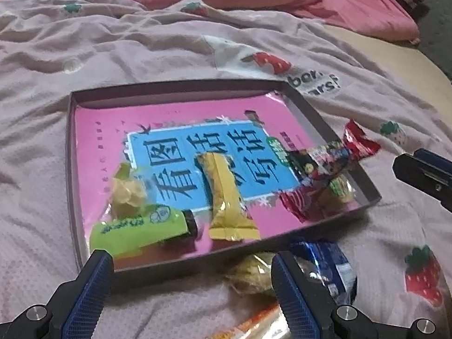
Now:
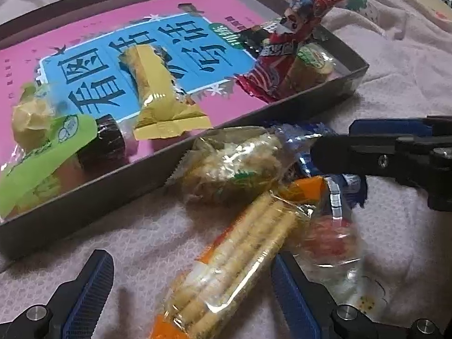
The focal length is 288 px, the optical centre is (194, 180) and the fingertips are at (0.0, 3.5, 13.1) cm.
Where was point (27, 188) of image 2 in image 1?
[121, 250]
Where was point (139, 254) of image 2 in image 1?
[192, 311]
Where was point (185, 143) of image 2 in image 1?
[239, 248]
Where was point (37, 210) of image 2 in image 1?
[128, 270]
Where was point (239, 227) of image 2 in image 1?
[272, 314]
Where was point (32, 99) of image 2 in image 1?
[132, 179]
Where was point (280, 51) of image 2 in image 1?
[317, 185]
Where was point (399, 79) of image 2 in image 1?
[404, 209]
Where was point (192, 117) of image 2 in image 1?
[248, 228]
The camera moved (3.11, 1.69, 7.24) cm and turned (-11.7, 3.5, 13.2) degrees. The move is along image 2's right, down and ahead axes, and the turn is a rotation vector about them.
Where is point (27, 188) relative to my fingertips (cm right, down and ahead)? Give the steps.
In image 1: (121, 250)
Lens distortion: too large to triangulate
Depth: about 13.3 cm
Right of the camera: about -8.8 cm
Down from the camera: about 0.4 cm
From the fingertips = (right, down, depth) - fingertips = (-8.8, 0.4, 13.3) - (0.0, 3.5, 13.1) = (-8.8, -3.1, 0.2) cm
Between the fingers? no
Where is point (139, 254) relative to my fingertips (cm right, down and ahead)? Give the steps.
In image 1: (192, 311)
Lens distortion: too large to triangulate
Depth: about 14.2 cm
Right of the camera: about -2.9 cm
Down from the camera: about 3.8 cm
From the fingertips = (right, down, depth) - fingertips = (-2.9, 3.8, 14.2) - (0.0, 3.5, 13.1) = (-2.9, 0.3, 1.1) cm
Between the fingers? maybe
